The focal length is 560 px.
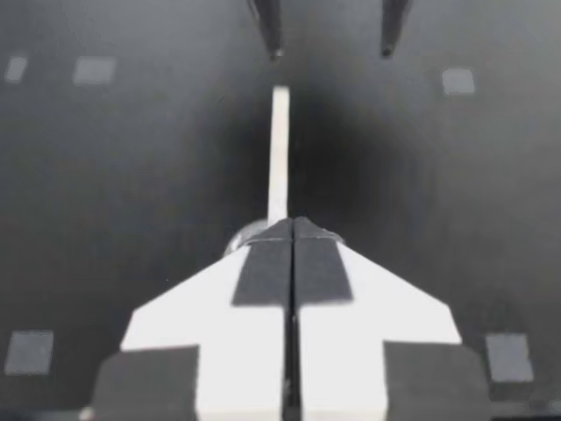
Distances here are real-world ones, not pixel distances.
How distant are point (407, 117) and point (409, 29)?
6.9 centimetres

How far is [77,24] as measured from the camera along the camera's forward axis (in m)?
0.341

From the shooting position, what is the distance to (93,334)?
0.819 ft

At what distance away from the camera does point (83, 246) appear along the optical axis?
0.270 metres

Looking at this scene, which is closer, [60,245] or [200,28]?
[60,245]

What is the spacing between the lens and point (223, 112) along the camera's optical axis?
31.2 cm

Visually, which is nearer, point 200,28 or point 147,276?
point 147,276

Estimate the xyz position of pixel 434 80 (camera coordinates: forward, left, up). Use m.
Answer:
(0.327, -0.079, 0.074)

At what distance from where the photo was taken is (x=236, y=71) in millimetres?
326

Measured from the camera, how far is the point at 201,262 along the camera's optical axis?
0.268m

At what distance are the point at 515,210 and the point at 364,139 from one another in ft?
0.286

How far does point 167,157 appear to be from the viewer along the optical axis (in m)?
0.297

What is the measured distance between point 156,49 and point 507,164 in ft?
0.694

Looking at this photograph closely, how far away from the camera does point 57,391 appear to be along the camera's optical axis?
23.7 cm

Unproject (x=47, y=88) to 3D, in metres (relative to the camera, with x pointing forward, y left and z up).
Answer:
(0.317, 0.142, 0.068)

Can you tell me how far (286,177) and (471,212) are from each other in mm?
96

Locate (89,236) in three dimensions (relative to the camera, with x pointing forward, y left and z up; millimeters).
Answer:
(273, 102, -14)

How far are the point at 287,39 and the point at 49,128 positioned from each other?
14.6 centimetres

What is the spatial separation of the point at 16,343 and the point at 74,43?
0.593 ft

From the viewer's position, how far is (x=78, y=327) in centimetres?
25.1

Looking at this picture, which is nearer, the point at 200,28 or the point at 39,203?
the point at 39,203
